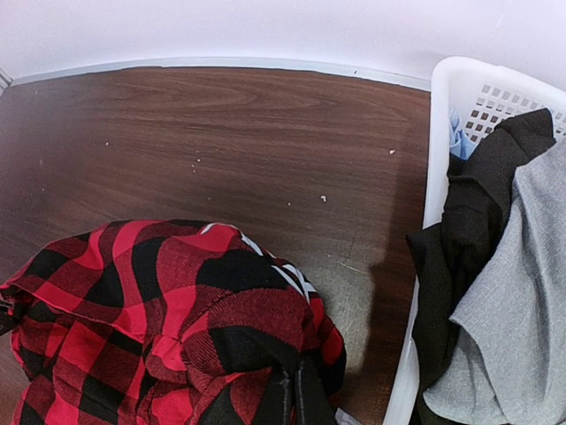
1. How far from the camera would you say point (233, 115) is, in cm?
32.2 cm
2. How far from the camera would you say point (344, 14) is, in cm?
27.8 cm
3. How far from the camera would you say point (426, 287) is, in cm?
12.7 cm
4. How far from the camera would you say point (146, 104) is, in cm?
34.7 cm
